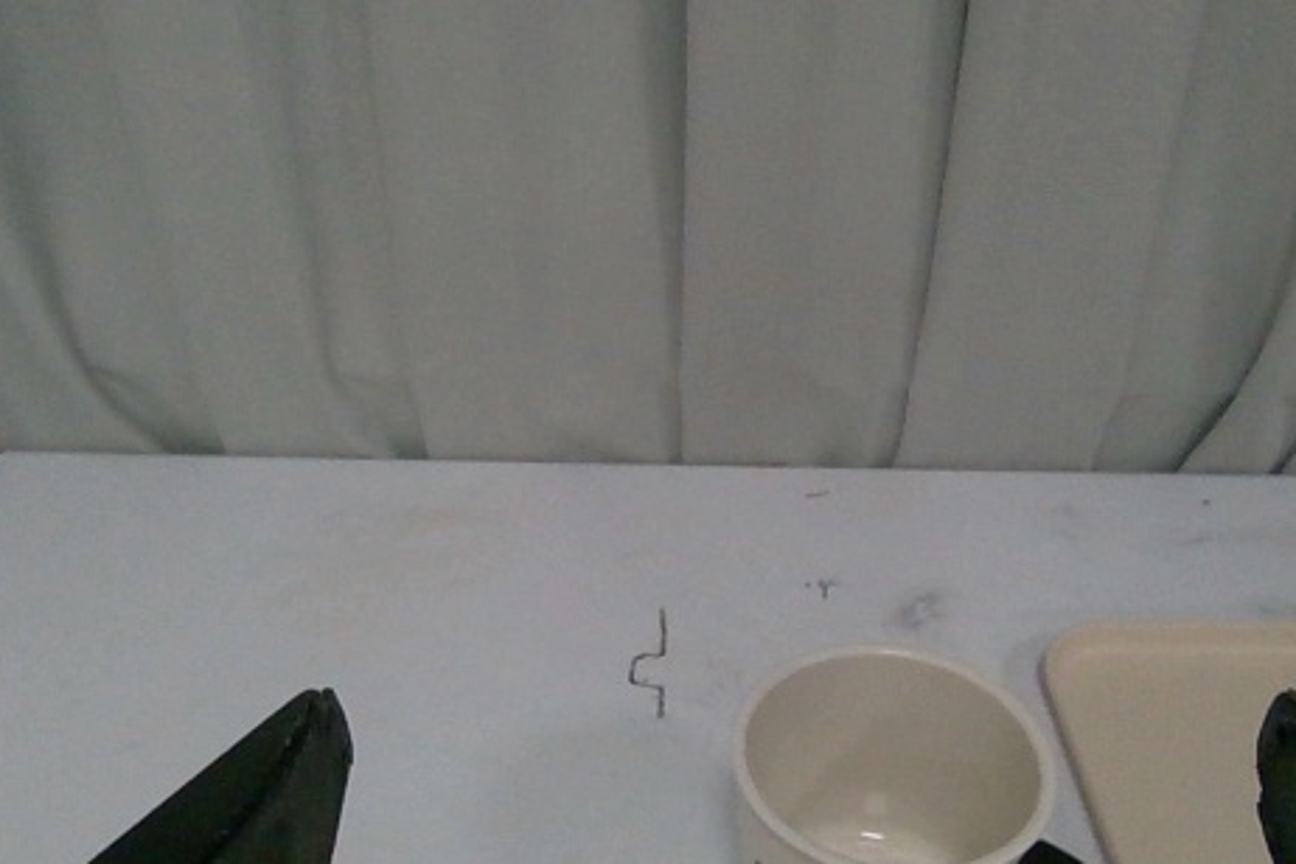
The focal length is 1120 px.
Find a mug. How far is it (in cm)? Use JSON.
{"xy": [893, 778], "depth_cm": 39.5}
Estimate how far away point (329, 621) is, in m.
0.518
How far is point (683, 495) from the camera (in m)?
0.606
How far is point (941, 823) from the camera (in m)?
0.394
